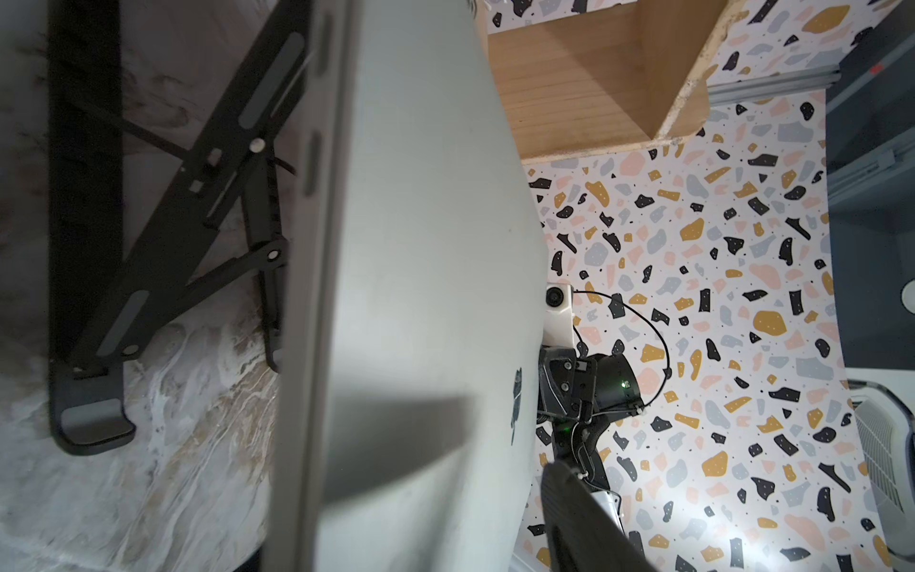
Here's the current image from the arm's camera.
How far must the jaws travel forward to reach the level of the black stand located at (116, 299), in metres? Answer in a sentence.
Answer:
Projected onto the approach axis, the distance from the fingertips to the black stand located at (116, 299) comes to 0.077 metres.
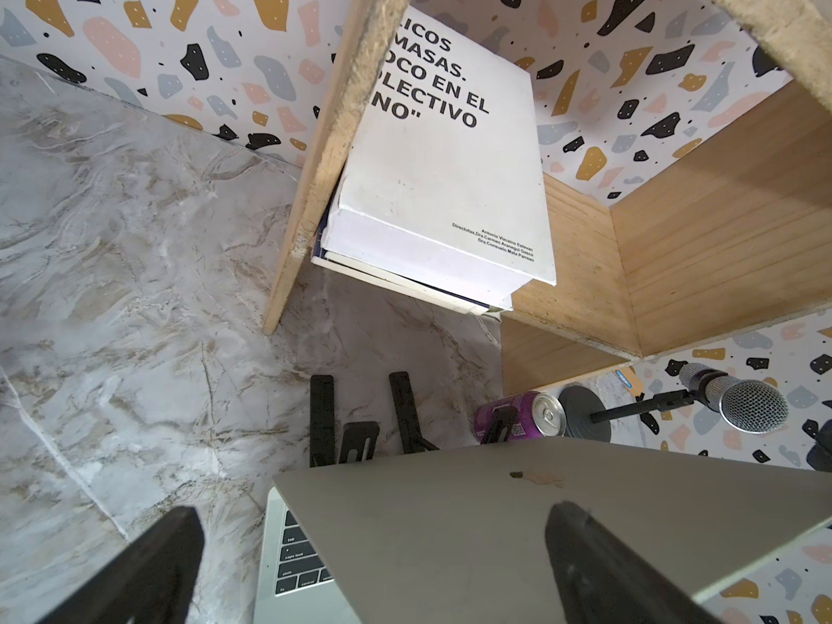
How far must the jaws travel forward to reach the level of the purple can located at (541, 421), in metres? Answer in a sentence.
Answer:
Projected onto the approach axis, the distance from the fingertips to the purple can located at (541, 421) comes to 0.263 metres.
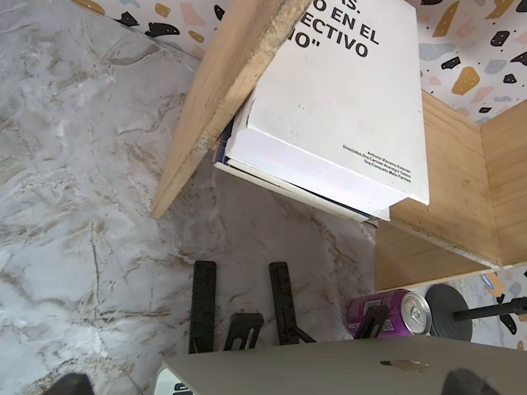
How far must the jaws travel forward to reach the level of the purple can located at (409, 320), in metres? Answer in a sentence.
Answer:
Projected onto the approach axis, the distance from the fingertips to the purple can located at (409, 320) comes to 0.272 metres.
